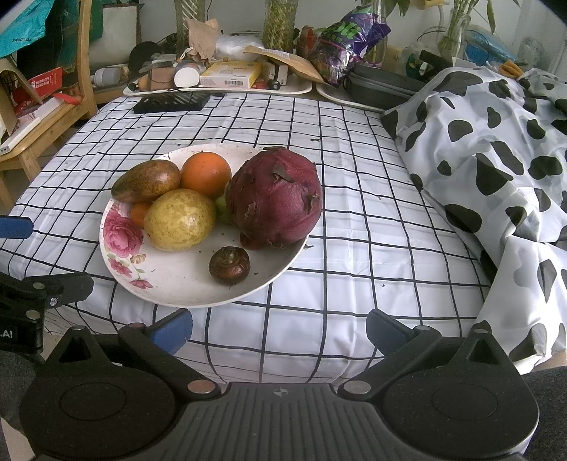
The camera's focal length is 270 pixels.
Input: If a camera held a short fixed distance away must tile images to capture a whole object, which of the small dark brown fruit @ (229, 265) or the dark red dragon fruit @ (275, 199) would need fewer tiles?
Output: The small dark brown fruit.
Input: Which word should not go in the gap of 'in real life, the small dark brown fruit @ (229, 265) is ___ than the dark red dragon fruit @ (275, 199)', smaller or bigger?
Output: Bigger.
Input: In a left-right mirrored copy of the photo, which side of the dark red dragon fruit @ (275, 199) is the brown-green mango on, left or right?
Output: Right.
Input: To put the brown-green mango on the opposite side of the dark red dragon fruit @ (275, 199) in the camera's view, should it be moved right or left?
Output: Right.
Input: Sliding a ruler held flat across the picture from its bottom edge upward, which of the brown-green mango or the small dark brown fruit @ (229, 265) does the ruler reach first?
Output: The small dark brown fruit.
